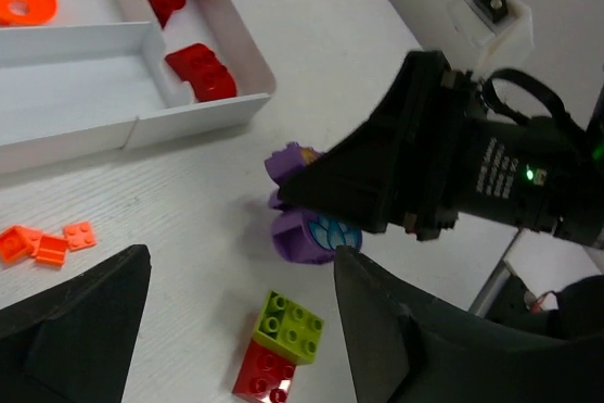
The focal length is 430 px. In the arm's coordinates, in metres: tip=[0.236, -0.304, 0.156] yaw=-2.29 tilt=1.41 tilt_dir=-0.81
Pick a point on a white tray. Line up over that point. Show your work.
White tray: at (12, 99)
Spot straight below the gripper: (139, 335)
Offset right in the image ≈ -0.107 m
Offset up in the image ≈ 0.140 m
Image right, in the arm's axes = (cos(yaw), sin(yaw)) = (cos(-2.29), sin(-2.29)) = (-0.659, -0.752)
Image up, in the arm's axes = (-sin(yaw), cos(yaw)) = (0.752, -0.659)
Move = offset right * image right + offset up * image up = -0.107 * (-0.659, -0.752) + 0.140 * (0.752, -0.659) = (0.176, -0.012) m
Goal = tip + move = (0.236, -0.304) + (0.176, -0.012) = (0.412, -0.316) m
Length of the move = sqrt(0.176^2 + (-0.012)^2) = 0.176 m
Lined up before the move (within 0.02 m)? 0.176 >= 0.02, so no
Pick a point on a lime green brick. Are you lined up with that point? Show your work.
Lime green brick: at (286, 327)
Spot straight below the gripper: (139, 335)
Offset right in the image ≈ 0.086 m
Offset up in the image ≈ 0.008 m
Image right, in the arm's axes = (cos(yaw), sin(yaw)) = (cos(-2.29), sin(-2.29)) = (-0.659, -0.752)
Image up, in the arm's axes = (-sin(yaw), cos(yaw)) = (0.752, -0.659)
Move = offset right * image right + offset up * image up = 0.086 * (-0.659, -0.752) + 0.008 * (0.752, -0.659) = (-0.051, -0.070) m
Goal = tip + move = (0.236, -0.304) + (-0.051, -0.070) = (0.185, -0.374) m
Length of the move = sqrt((-0.051)^2 + (-0.070)^2) = 0.087 m
Lined up (within 0.02 m)? 0.087 >= 0.02, so no
